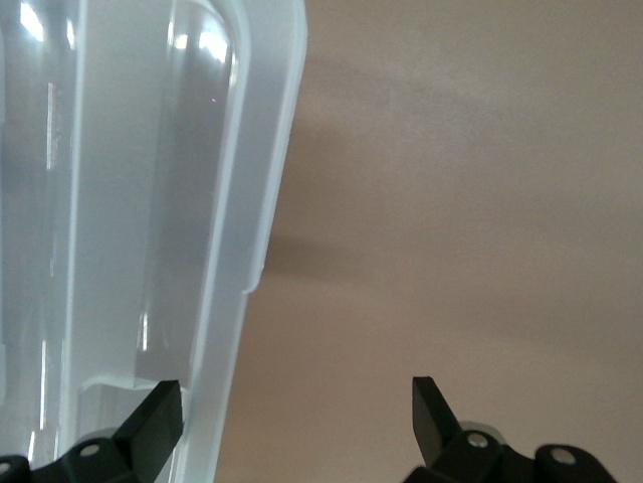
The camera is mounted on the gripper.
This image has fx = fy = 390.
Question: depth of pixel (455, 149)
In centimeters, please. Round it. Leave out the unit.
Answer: 29

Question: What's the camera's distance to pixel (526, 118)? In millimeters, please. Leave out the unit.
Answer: 284

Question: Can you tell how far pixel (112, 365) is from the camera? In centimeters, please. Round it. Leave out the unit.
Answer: 28

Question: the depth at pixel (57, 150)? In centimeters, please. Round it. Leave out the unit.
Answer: 24

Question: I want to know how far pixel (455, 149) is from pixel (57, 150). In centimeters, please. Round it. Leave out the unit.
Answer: 27

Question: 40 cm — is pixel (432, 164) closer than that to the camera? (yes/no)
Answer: Yes

